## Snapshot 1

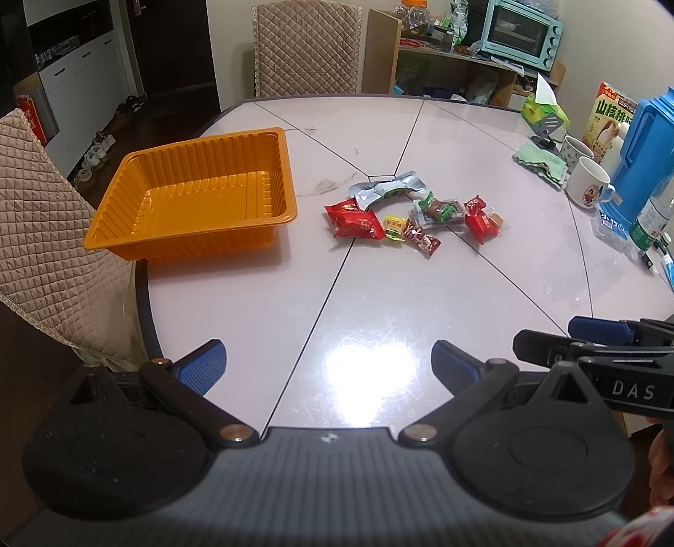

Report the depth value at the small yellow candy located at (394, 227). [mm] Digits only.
406
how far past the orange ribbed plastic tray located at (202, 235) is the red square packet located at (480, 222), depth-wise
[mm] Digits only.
58
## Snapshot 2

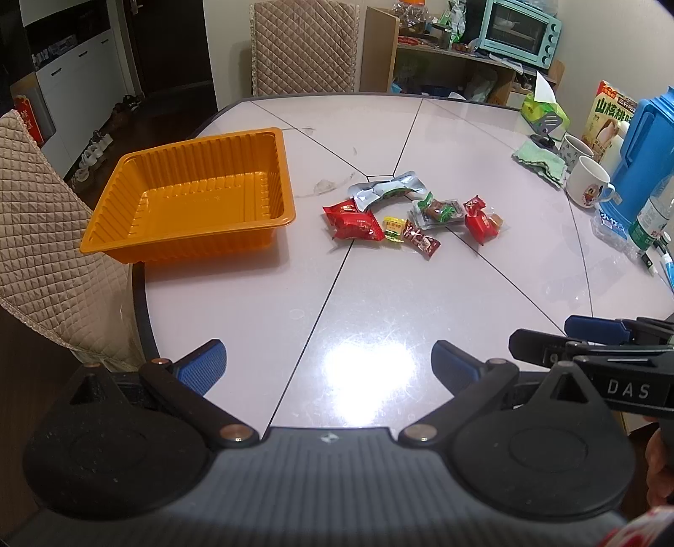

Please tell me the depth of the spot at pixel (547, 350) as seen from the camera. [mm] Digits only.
140
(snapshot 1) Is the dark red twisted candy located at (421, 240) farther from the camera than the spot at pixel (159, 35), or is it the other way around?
spot at pixel (159, 35)
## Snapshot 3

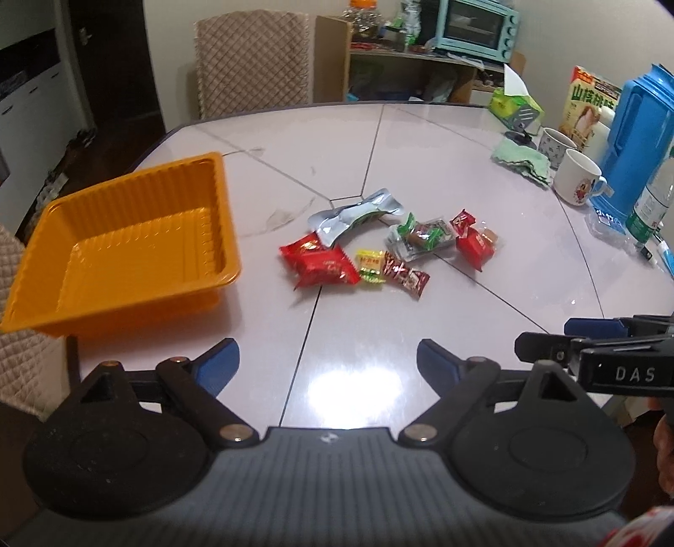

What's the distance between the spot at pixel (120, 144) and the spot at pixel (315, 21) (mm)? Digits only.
1955
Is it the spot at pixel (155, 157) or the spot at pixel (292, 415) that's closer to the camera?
spot at pixel (292, 415)
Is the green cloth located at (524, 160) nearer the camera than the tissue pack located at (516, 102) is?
yep
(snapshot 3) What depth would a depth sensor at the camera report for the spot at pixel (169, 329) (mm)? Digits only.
278
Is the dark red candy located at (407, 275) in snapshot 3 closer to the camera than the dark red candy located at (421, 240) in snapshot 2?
yep
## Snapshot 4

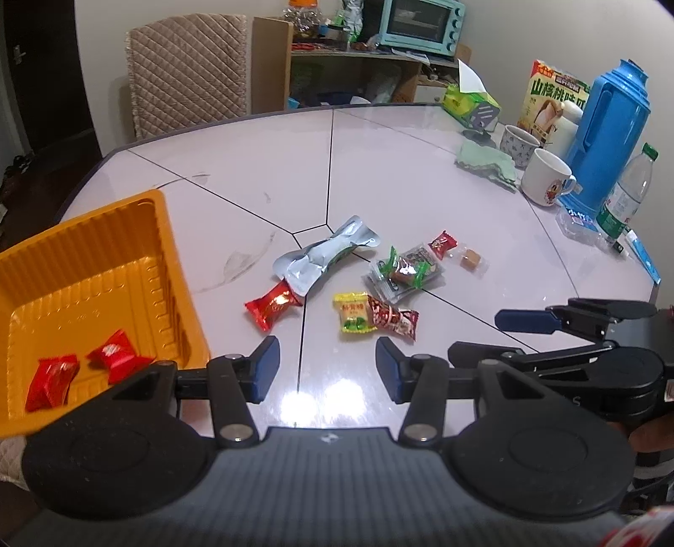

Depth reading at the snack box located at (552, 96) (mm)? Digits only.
531
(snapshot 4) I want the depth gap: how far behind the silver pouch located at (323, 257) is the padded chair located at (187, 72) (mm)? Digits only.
557
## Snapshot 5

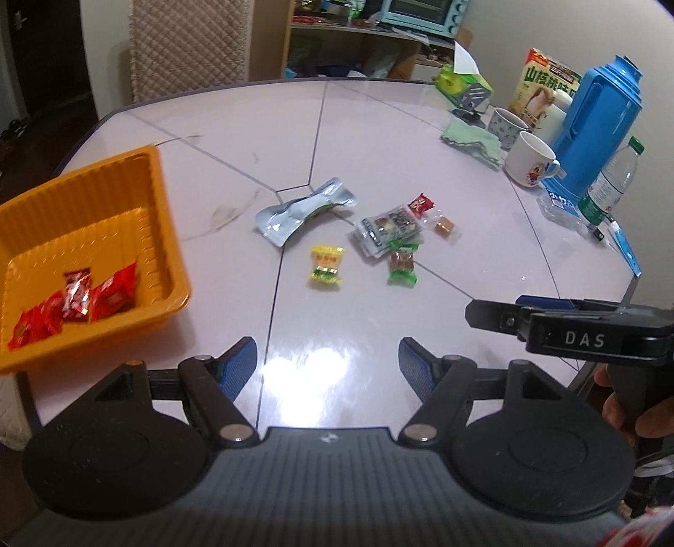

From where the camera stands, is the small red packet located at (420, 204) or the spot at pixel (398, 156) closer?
small red packet located at (420, 204)
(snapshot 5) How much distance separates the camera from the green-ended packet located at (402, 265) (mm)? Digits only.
320
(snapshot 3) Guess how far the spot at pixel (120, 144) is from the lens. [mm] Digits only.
2070
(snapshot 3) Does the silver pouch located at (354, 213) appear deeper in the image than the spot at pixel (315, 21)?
nope
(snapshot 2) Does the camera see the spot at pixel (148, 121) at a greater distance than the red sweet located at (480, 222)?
yep
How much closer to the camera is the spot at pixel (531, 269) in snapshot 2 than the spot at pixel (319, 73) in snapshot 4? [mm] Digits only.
919
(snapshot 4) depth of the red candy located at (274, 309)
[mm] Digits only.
271
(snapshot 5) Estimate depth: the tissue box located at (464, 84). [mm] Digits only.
636
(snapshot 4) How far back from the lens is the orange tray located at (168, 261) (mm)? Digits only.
229
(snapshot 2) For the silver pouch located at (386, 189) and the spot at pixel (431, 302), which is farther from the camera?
silver pouch located at (386, 189)
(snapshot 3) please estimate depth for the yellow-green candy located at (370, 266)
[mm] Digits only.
321
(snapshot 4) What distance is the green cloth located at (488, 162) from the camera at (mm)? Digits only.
509
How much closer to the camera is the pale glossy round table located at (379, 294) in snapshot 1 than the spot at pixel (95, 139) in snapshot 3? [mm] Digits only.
1822
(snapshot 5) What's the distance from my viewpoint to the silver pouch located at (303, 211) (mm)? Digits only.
330
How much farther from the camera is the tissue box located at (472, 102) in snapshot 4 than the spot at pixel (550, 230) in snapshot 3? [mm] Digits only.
230
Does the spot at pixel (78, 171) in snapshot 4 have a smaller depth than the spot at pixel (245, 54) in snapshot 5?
nope
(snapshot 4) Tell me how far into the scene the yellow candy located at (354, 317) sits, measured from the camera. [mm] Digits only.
279
